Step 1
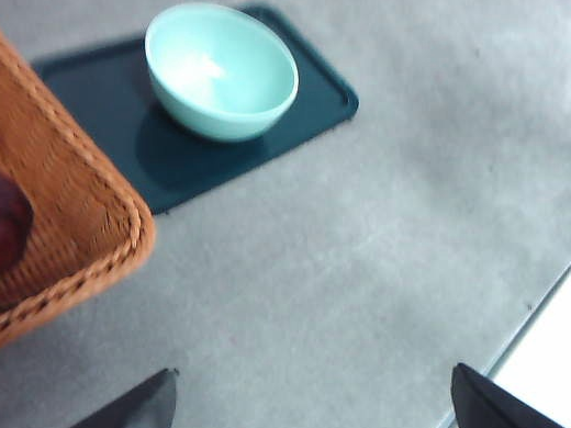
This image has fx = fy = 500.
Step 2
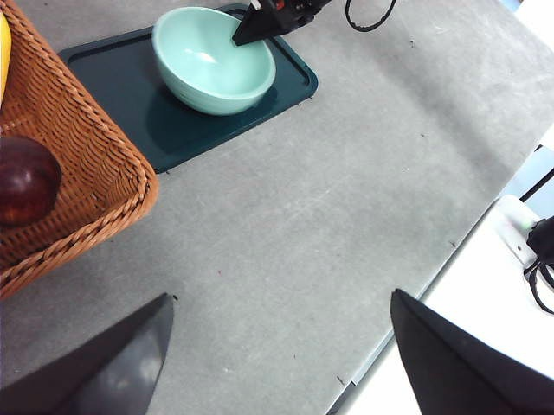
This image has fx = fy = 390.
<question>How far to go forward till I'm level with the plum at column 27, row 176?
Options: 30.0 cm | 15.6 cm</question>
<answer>15.6 cm</answer>
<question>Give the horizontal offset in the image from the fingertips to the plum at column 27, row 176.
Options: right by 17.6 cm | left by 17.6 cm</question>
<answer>left by 17.6 cm</answer>
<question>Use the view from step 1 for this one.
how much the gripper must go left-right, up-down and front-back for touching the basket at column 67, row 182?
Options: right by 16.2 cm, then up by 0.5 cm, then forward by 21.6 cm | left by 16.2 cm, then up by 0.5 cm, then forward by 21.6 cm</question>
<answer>left by 16.2 cm, then up by 0.5 cm, then forward by 21.6 cm</answer>
